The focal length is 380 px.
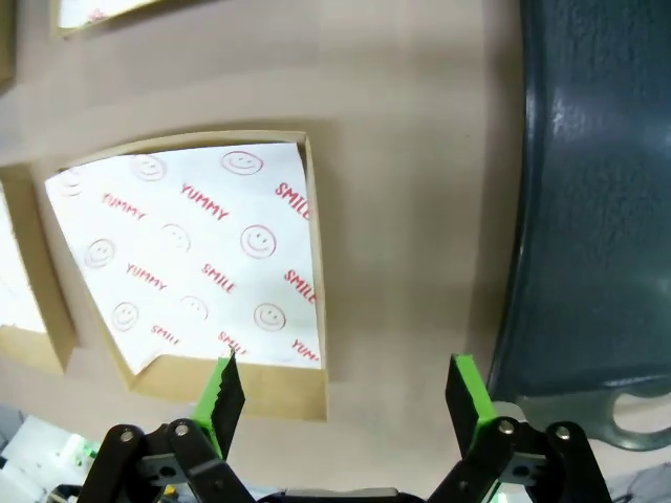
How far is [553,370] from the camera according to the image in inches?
7.35

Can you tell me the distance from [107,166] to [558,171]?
0.203 meters

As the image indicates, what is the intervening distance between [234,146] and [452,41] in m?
0.101

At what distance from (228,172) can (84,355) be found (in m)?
0.207

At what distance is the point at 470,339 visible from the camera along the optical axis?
0.190 meters

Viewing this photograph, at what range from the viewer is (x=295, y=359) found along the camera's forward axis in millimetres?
211

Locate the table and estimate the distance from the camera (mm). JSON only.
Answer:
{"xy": [419, 157], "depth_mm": 156}

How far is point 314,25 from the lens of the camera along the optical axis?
0.138 meters

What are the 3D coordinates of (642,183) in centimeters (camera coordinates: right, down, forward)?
(14.4, -3.7, 13.6)

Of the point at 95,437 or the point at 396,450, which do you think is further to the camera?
the point at 95,437

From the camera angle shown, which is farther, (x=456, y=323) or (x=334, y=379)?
(x=334, y=379)

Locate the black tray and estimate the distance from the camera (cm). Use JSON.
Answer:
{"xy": [592, 210], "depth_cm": 14.6}

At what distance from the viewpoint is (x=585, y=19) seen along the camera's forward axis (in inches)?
4.41

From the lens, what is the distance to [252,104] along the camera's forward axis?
15.6 cm

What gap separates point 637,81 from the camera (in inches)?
4.62

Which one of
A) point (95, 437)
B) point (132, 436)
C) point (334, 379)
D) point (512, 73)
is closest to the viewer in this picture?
point (132, 436)

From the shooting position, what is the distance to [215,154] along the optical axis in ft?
0.495

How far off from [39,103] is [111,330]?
5.75 inches

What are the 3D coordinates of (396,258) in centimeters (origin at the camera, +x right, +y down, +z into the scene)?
(2.8, -0.1, 17.7)
